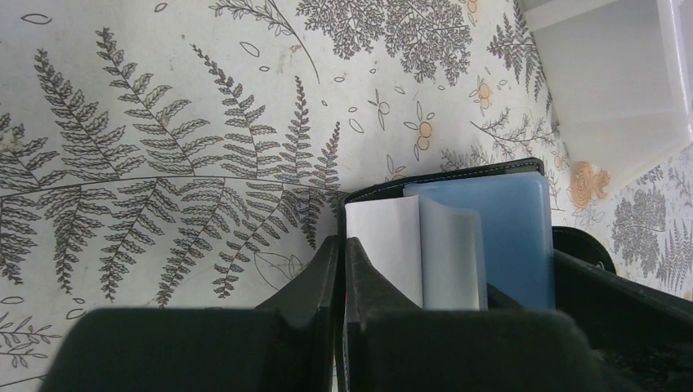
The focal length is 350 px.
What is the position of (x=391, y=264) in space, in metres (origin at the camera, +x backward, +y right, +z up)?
(-0.160, 0.019, -0.029)

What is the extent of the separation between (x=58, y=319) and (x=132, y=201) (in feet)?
0.14

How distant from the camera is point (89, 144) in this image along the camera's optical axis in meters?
0.12

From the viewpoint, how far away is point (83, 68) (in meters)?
0.12

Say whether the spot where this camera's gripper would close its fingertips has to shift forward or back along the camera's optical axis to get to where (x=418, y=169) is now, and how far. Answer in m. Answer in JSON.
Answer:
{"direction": "forward", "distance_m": 0.049}

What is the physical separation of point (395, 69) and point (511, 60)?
108mm

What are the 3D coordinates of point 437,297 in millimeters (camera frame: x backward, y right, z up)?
(-161, 41, -45)

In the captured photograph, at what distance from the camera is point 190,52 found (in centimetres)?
13.2

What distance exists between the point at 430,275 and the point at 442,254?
12 mm

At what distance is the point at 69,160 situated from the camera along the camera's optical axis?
114mm

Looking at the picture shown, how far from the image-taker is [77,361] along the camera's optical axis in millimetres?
31

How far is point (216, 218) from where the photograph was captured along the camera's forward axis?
0.14 meters

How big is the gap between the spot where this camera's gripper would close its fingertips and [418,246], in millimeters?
41

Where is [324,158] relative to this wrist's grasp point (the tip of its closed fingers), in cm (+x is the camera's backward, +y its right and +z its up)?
(-1.6, -0.9, 3.8)

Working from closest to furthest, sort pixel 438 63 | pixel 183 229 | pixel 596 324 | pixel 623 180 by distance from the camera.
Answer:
pixel 183 229
pixel 596 324
pixel 438 63
pixel 623 180

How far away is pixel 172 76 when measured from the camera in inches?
5.08

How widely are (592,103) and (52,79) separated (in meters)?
0.30

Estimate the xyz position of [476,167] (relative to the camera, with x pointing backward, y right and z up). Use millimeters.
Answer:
(-207, 76, 19)

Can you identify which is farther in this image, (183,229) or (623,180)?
(623,180)

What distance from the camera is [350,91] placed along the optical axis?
0.564 feet

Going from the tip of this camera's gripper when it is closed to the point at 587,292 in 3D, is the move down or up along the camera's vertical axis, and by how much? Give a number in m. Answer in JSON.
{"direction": "down", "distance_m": 0.023}

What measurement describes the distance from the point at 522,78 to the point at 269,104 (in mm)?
194

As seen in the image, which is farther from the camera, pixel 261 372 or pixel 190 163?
pixel 190 163

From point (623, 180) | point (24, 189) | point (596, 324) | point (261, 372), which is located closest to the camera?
point (261, 372)

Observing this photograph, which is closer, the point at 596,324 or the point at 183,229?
the point at 183,229

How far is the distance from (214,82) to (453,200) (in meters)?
0.12

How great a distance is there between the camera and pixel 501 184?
0.554 ft
